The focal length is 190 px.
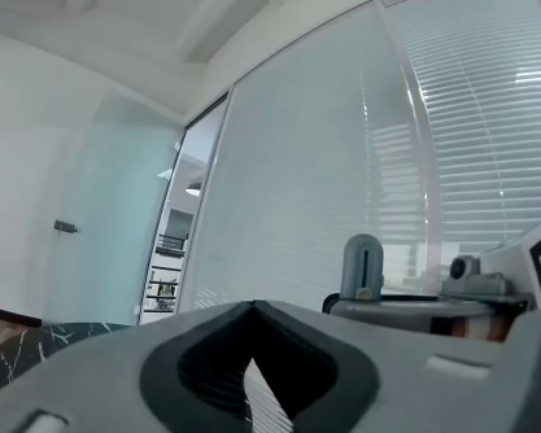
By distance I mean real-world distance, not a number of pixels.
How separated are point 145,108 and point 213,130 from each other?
0.78 m

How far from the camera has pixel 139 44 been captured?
5.015 ft

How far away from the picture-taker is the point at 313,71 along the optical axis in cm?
79.7

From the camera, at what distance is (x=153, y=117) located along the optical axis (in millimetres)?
1733

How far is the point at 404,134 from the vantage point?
0.50m

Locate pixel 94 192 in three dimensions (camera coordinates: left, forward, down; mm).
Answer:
(1568, 1348, -204)

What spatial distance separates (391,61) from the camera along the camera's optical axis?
21.34 inches

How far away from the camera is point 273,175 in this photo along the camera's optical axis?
81.7cm

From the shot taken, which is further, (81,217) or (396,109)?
(81,217)

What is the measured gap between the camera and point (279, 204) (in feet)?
2.49

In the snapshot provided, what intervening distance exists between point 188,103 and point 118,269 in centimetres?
207.0

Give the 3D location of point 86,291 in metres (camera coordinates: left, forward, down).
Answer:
(1.644, 1.280, 0.702)

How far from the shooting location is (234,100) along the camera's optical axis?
1.25 m

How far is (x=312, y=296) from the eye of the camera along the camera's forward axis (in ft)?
1.92

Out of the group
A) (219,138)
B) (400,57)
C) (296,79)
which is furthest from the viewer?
(219,138)

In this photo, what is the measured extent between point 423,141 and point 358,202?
0.26 m

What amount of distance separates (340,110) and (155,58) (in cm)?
245.4

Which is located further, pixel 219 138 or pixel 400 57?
pixel 219 138

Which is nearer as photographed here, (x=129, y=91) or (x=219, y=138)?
(x=219, y=138)

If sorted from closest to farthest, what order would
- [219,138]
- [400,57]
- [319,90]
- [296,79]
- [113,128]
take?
1. [400,57]
2. [319,90]
3. [296,79]
4. [219,138]
5. [113,128]

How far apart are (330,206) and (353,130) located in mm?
278

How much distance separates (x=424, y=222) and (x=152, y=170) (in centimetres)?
215.2

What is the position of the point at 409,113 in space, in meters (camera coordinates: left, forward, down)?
(-0.428, 0.491, -0.307)
